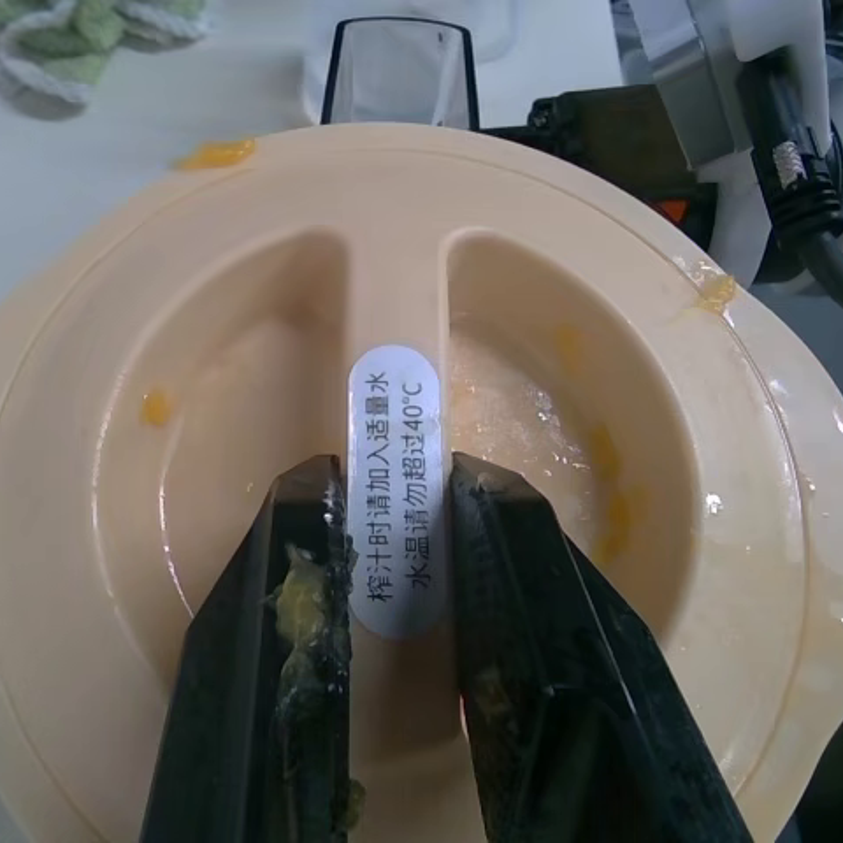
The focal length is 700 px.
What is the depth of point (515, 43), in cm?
40.7
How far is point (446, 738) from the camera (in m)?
0.085
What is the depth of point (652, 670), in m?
0.062
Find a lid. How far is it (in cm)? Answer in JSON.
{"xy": [108, 434], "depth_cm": 10.5}
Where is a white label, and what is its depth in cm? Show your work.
Pixel: (397, 525)
Opposite edges: (393, 346), (399, 638)
Span in pixels = sqrt((399 - 393)^2 + (638 - 346)^2) = 292 px
Actual span: about 4.1 cm
Depth = focal length * actual span / span in pixels = 700 * 4.1 / 292 = 9.8 cm
